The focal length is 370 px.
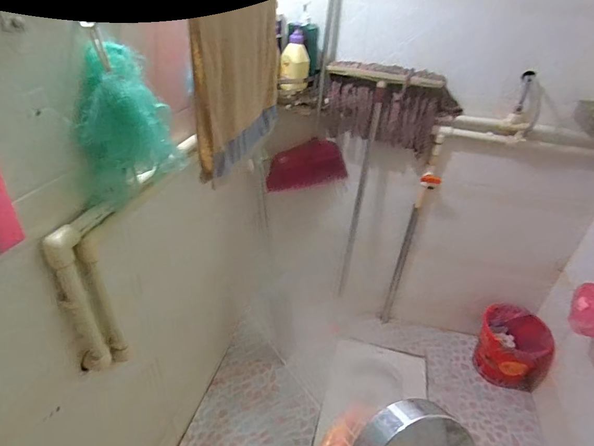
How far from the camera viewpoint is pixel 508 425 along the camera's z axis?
1376mm

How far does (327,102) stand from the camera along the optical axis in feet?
4.232

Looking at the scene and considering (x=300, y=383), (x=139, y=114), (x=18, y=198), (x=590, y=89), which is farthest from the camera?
(x=300, y=383)

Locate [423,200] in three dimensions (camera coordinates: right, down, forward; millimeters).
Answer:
(484, -87, 1408)

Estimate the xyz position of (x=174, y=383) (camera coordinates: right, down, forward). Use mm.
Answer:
(-365, 478, 1097)

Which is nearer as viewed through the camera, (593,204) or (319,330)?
(593,204)

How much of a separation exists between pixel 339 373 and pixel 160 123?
1.272 meters

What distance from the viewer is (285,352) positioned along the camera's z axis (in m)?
1.467

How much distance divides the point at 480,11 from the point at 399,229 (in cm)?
78.3

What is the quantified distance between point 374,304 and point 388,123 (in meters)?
0.854

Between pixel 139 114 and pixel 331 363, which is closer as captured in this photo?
pixel 139 114

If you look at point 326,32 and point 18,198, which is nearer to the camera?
point 18,198

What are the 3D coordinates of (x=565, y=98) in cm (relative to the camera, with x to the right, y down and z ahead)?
(89.1, -41.4, 121.9)

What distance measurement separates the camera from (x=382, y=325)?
173.4cm

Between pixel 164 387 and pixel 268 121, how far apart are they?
79.1cm

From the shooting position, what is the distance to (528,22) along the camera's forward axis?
3.530 feet

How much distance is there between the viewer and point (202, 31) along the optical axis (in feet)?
1.546

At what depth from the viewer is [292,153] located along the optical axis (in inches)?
56.16

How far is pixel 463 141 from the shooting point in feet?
4.146

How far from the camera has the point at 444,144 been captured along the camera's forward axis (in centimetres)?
127.9

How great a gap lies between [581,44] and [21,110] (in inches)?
57.88

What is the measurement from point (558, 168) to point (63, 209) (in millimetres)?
1428

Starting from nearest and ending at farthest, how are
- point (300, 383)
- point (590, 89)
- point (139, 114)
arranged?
point (139, 114) < point (590, 89) < point (300, 383)
